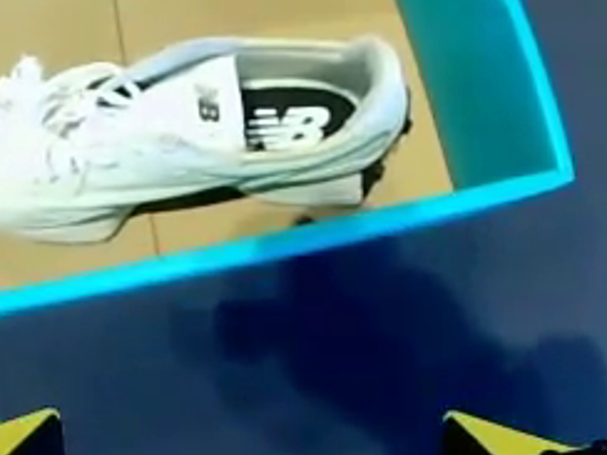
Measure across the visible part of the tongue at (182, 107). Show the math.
Real span ≈ 4.9 cm
Edge pixels: (143, 111), (240, 103)
Span in pixels = √((240 − 143)² + (111 − 103)²) = 97 px
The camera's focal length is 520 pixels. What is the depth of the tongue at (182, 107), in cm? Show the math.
Depth = focal length × real span / span in pixels = 520 × 4.9 / 97 = 26.3 cm
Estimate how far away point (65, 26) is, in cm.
36.1
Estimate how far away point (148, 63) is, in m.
0.26
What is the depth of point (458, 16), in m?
0.28
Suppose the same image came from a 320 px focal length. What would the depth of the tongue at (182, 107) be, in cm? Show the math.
Depth = focal length × real span / span in pixels = 320 × 4.9 / 97 = 16.2 cm
